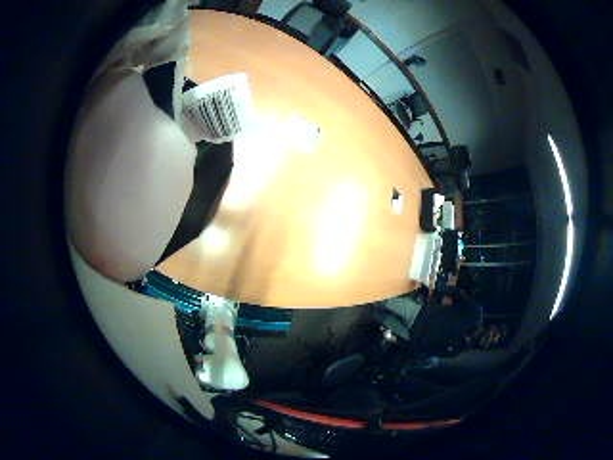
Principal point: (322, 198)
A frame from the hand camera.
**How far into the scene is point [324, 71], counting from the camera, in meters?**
0.737

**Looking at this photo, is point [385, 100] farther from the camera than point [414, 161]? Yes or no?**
Yes.

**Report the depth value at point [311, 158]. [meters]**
0.610

